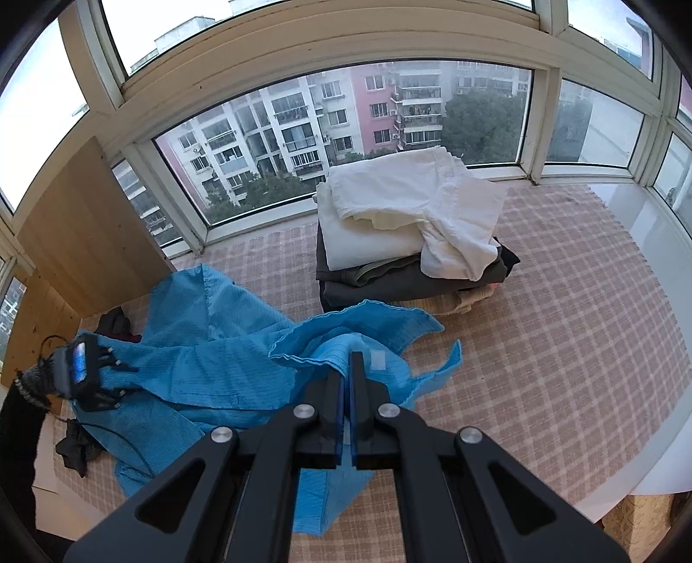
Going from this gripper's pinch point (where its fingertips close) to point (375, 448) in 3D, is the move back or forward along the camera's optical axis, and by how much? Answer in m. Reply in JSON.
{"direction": "back", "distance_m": 0.061}

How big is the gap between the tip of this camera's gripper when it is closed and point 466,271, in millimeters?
224

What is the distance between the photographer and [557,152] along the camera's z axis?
1.686ft

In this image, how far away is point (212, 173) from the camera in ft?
1.613

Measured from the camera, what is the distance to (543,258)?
42.1 cm

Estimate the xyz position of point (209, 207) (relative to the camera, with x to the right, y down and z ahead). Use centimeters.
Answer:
(-33.4, -19.7, 56.1)

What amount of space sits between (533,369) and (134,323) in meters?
0.853

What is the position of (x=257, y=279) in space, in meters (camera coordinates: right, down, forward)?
(-0.181, -0.018, 0.517)

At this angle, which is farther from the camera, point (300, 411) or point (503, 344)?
point (503, 344)

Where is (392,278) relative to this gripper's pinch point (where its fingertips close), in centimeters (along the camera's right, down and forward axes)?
(5.6, -4.9, 20.2)

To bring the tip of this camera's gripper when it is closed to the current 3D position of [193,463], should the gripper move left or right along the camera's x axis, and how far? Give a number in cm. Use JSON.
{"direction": "left", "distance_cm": 4.3}

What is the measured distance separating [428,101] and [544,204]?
36.8 centimetres

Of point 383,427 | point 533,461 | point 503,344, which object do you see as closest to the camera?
point 383,427

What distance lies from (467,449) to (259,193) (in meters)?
0.617

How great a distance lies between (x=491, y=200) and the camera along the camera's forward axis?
1.018ft

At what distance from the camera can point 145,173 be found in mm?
388

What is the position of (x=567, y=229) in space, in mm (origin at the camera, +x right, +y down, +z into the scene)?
(507, -137, 447)

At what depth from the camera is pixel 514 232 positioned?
467mm

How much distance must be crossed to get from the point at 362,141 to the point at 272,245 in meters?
0.296

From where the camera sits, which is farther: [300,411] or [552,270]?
[552,270]

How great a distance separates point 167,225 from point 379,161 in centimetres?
53.2

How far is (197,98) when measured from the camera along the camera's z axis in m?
0.299

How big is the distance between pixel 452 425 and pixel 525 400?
0.394 ft

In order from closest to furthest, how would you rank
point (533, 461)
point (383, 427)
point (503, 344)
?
point (383, 427), point (533, 461), point (503, 344)

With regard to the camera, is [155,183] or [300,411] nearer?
[300,411]

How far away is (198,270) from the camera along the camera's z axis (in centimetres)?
50.9

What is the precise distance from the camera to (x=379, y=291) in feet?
1.075
